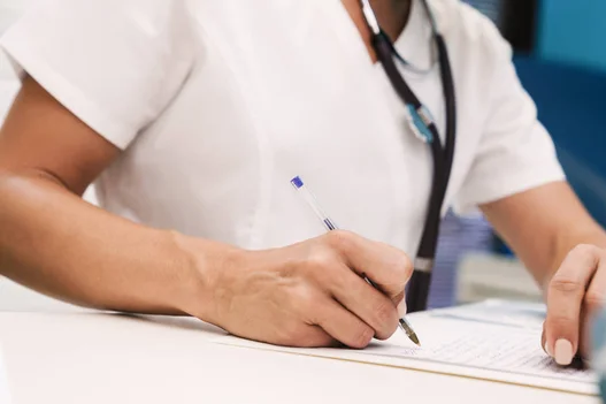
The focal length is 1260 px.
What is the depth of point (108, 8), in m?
0.91
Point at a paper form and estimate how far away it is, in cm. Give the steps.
Position in the image: (468, 347)
Edge pixels: (216, 340), (592, 374)
Apparent size = sqrt((592 - 216)^2 + (374 - 340)^2) = 378 px
Real size ≈ 23.9 cm
Depth = focal length * real size / apparent size = 1260 * 23.9 / 378 = 79.7 cm
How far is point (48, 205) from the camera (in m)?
0.85
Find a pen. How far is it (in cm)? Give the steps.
Position in the image: (334, 227)
Edge pixels: (293, 177), (419, 344)
Apparent size = sqrt((419 - 293)^2 + (344 - 177)^2) = 209 px
Real size ≈ 14.2 cm
Depth = focal length * real size / apparent size = 1260 * 14.2 / 209 = 85.6 cm
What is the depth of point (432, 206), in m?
1.06
